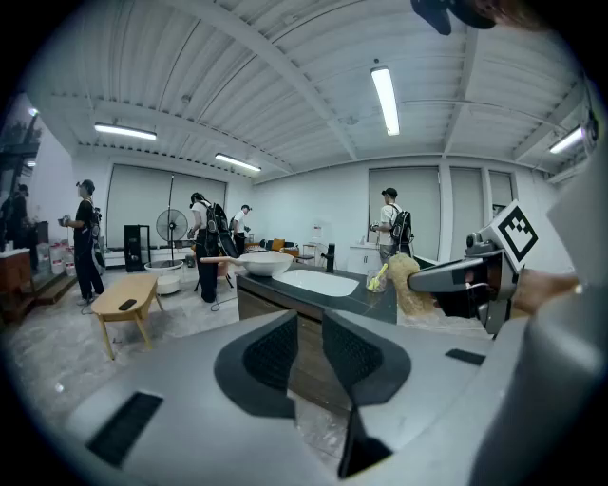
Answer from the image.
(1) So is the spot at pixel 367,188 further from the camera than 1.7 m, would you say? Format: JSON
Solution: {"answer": true}
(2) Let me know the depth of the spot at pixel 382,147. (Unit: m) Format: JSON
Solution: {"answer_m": 2.66}
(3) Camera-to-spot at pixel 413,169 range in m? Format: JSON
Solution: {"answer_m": 2.62}
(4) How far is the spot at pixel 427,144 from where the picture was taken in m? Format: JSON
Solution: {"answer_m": 2.15}
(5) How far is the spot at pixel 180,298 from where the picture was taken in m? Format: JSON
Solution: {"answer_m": 1.66}
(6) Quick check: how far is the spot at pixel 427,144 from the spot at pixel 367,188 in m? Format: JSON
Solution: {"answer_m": 1.68}
